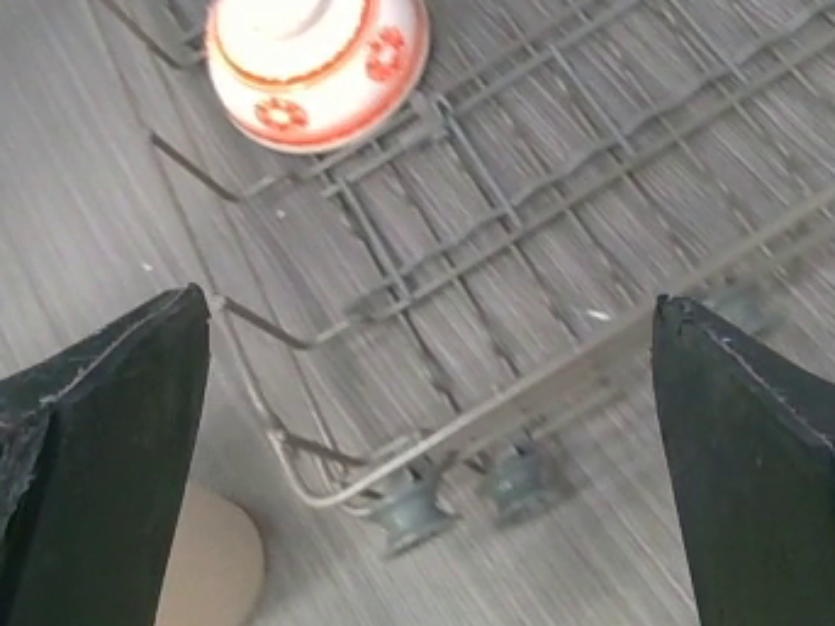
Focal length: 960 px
In this photo, is the gripper on the left or the right side of the beige cup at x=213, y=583?
right
Is a 2 cm forward movement of the gripper going to overshoot the beige cup with the fingertips?
No
Do the gripper's fingertips sit more than 70 cm away from the small red-and-white patterned bowl at x=317, y=25, measured in a straight line?
No
